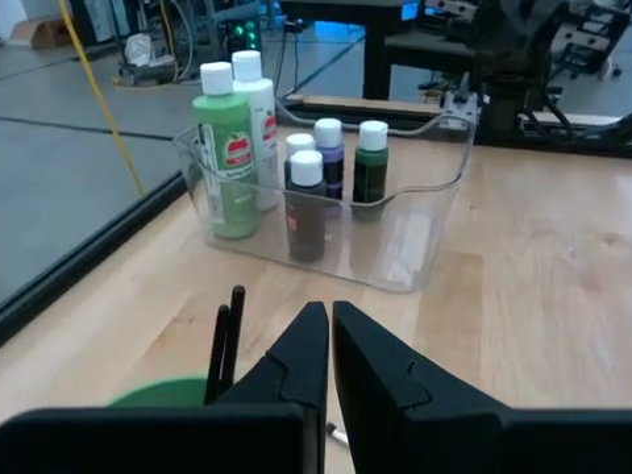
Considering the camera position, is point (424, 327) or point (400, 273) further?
point (400, 273)

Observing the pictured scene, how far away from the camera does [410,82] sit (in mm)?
1079

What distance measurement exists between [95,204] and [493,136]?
2.027 meters

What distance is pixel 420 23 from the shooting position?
46.6cm

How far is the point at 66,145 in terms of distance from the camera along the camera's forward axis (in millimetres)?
2766

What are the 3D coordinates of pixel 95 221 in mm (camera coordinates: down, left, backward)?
(-73, 1055, -1961)

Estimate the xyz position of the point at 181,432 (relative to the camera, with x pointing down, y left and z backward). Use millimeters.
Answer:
(16, 11, -35)

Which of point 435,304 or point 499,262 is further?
point 499,262

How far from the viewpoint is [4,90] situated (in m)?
3.947

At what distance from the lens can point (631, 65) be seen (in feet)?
11.693

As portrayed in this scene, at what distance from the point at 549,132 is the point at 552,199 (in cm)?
16.3

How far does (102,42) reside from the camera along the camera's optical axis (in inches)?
178.80

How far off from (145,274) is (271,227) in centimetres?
12.8

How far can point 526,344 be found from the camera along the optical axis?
322 millimetres

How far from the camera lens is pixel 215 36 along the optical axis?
3862 mm

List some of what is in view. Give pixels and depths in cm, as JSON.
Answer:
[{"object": "white larger bottles", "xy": [262, 125], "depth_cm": 41.5}]

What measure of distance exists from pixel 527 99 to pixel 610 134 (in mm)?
112

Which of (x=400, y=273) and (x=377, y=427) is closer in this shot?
(x=377, y=427)
